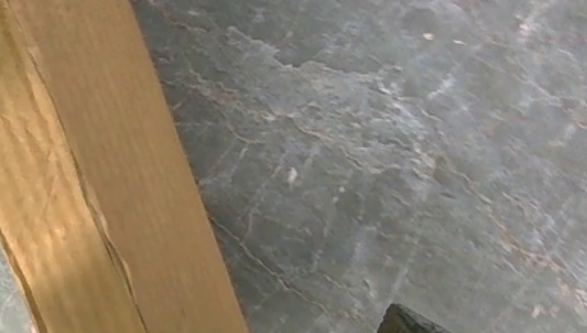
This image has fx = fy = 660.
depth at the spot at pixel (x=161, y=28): 245 mm
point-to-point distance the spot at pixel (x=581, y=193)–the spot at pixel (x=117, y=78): 212 mm
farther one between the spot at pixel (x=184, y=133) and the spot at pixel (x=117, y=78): The spot at pixel (x=184, y=133)
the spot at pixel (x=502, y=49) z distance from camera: 276 mm
